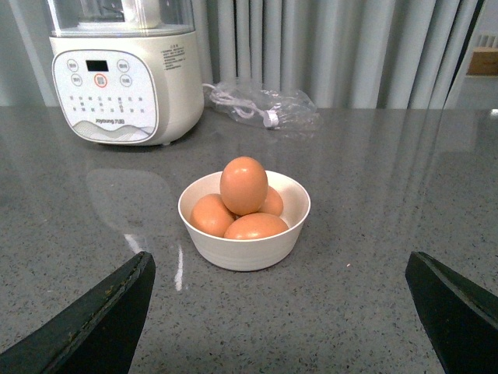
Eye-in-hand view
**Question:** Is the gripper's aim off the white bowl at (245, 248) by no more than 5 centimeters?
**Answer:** no

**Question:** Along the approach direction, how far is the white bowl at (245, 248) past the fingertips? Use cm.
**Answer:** 10.6 centimeters

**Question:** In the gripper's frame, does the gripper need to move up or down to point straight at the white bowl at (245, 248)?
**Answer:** down

